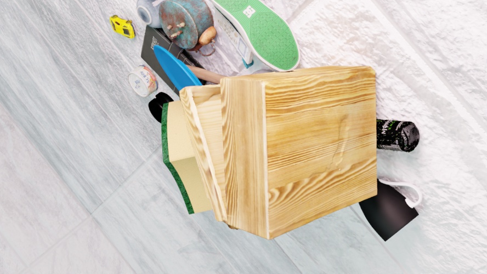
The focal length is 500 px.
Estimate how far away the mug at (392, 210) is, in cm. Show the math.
Opposite edges: (378, 179), (412, 220)
Actual span ≈ 10.1 cm
Span in the image = √((412 - 378)² + (220 - 179)²) = 53 px
Depth = focal length × actual span / span in the image = 500 × 10.1 / 53 = 95.3 cm
